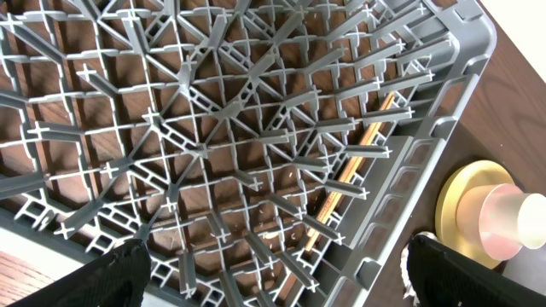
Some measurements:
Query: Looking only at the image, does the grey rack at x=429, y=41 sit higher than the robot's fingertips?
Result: Yes.
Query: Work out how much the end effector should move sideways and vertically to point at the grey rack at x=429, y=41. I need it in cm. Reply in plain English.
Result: 22.1 cm to the right and 4.4 cm up should do it.
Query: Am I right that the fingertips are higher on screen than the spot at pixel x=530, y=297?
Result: Yes.
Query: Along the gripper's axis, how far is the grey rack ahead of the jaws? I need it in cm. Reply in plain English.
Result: 35.5 cm ahead.
